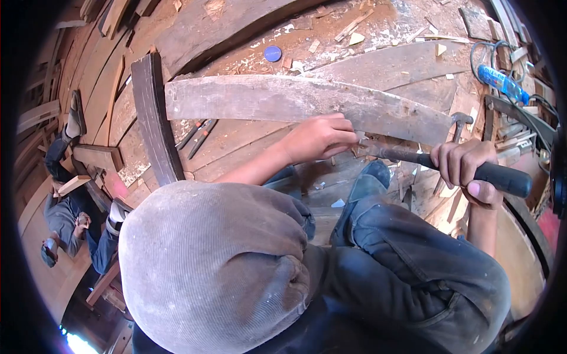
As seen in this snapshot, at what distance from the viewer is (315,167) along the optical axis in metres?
0.50

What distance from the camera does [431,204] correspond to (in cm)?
55.6

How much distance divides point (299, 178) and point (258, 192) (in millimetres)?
359

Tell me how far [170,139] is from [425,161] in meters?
0.62

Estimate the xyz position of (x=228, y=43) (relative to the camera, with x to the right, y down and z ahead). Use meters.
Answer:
(-0.131, -0.276, 0.293)

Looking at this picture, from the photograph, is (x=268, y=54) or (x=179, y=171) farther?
(x=179, y=171)

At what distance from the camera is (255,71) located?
371mm

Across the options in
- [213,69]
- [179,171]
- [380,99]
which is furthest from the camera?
[179,171]

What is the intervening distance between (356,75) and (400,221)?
0.33m

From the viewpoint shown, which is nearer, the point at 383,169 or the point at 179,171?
the point at 383,169

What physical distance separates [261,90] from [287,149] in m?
0.14

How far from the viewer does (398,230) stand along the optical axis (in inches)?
10.96

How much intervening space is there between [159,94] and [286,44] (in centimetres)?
38.1

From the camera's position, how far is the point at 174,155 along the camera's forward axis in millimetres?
486

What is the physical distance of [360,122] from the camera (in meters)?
0.36

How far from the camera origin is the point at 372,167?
460mm

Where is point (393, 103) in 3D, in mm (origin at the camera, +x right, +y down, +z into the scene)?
(231, -157, 332)

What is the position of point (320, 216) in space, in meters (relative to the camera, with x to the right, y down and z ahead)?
(0.092, 0.126, 0.524)

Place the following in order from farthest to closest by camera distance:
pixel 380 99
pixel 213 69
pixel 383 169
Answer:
pixel 383 169 > pixel 213 69 > pixel 380 99

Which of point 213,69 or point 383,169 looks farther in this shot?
point 383,169

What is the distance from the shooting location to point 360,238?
15.04 inches

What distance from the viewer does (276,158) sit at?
29.7 cm

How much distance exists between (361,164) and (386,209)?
18.1cm
